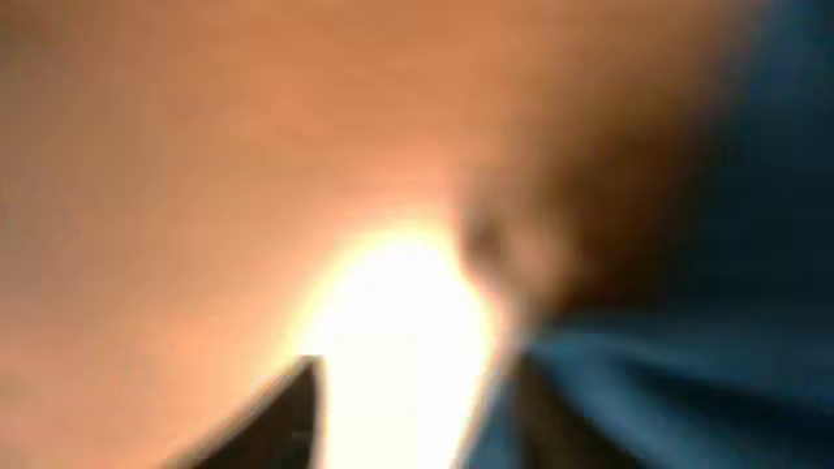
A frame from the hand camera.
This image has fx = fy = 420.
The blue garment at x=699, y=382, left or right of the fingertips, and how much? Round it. 8 cm right
